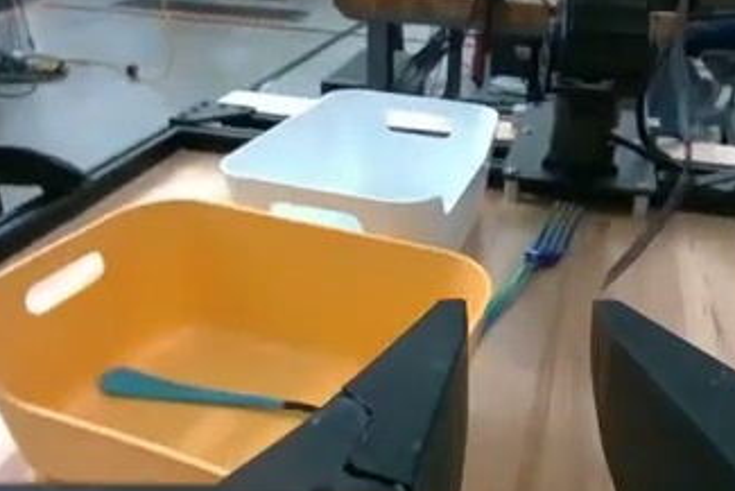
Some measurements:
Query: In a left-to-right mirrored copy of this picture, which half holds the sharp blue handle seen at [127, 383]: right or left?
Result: right
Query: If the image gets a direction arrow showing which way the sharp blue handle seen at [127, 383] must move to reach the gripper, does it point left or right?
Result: right
